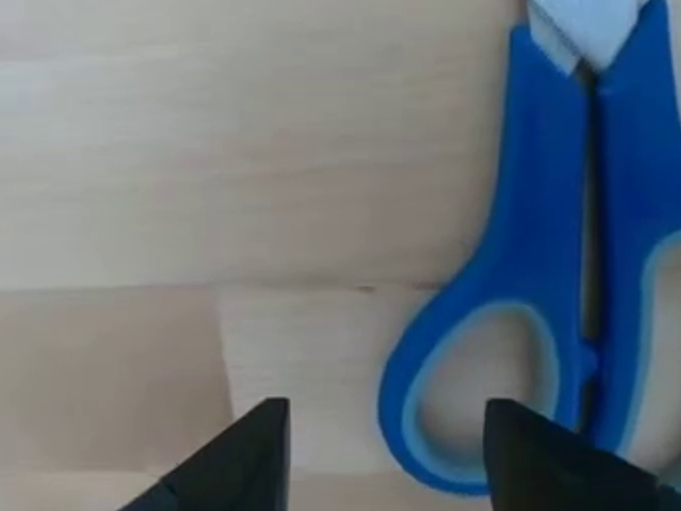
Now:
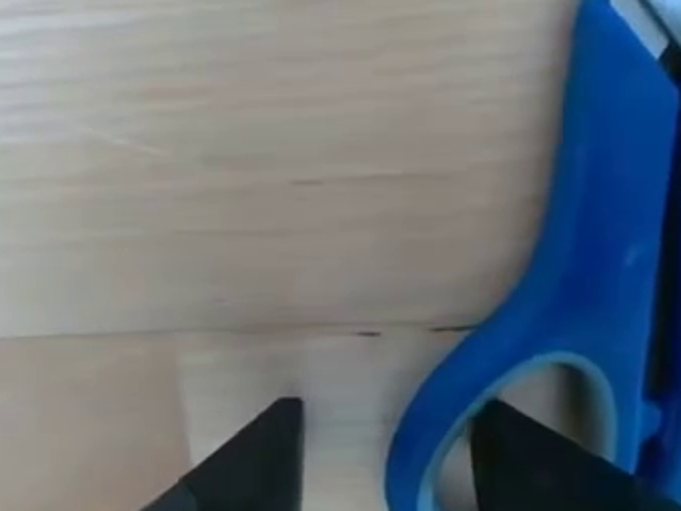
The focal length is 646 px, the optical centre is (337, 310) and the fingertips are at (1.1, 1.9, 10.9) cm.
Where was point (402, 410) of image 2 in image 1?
[389, 353]
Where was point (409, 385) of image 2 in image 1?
[395, 332]
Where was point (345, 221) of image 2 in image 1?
[343, 199]
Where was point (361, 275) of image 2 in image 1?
[356, 241]
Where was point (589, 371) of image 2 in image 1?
[537, 323]
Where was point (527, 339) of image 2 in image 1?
[485, 296]
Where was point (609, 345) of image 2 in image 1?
[550, 299]
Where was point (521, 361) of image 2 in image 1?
[481, 314]
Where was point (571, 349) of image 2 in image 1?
[521, 303]
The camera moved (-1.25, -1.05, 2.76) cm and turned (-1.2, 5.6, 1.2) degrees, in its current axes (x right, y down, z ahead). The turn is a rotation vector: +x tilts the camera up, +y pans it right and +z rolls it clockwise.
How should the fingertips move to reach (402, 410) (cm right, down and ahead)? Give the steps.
Same point in image 1: (389, 353)
Lens distortion: small
With the camera's turn undone = (389, 353) rotated by (1.2, -5.6, -1.2) degrees = (326, 339)
Parallax in x = 326 - 402 = -76 px
Pixels from centre = 326 - 337 = -11 px
Depth = (focal length × move right - pixels from centre × move ahead) / parallax = (646 × (-1.25) - (-11) × 2.76) / (-76) = (-807.5 - (-30.36)) / (-76) = -777.14 / (-76) = 10.2 cm
Right of the camera = (x - centre x) × depth / focal length = (402 - 337) × 10.2 / 646 = 1.0 cm
Down from the camera = (y - centre y) × depth / focal length = (410 - 310) × 10.2 / 646 = 1.6 cm
From the fingertips = (right, down, depth) - fingertips = (1.0, 1.6, 10.2) - (1.1, 1.9, 10.9) = (-0.1, -0.3, -0.7) cm
Would the fingertips close on that exact spot? yes
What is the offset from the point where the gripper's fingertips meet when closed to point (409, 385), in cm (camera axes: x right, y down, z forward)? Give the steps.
Same point in image 1: (395, 332)
Lens distortion: small
With the camera's turn undone = (395, 332) rotated by (1.2, -5.6, -1.2) degrees = (332, 318)
Parallax in x = 332 - 409 = -77 px
Pixels from centre = 332 - 337 = -5 px
Depth = (focal length × move right - pixels from centre × move ahead) / parallax = (646 × (-1.25) - (-5) × 2.76) / (-77) = (-807.5 - (-13.8)) / (-77) = -793.7 / (-77) = 10.3 cm
Right of the camera = (x - centre x) × depth / focal length = (409 - 337) × 10.3 / 646 = 1.1 cm
Down from the camera = (y - centre y) × depth / focal length = (385 - 310) × 10.3 / 646 = 1.2 cm
From the fingertips = (right, down, depth) - fingertips = (1.1, 1.2, 10.3) - (1.1, 1.9, 10.9) = (0.0, -0.7, -0.6) cm
Would the fingertips close on that exact spot? yes
